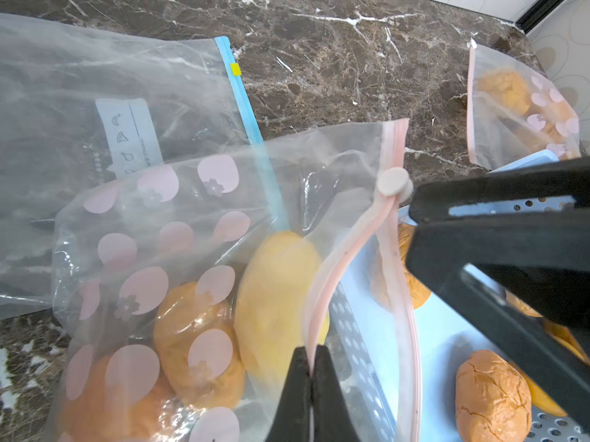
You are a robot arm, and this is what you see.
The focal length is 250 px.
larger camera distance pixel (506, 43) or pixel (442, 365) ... pixel (506, 43)
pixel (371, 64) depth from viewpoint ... 14.5 inches
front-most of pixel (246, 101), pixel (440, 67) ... pixel (246, 101)
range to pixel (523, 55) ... 20.4 inches
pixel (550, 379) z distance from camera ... 2.4 inches
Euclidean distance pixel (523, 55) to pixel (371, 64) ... 17.2 inches
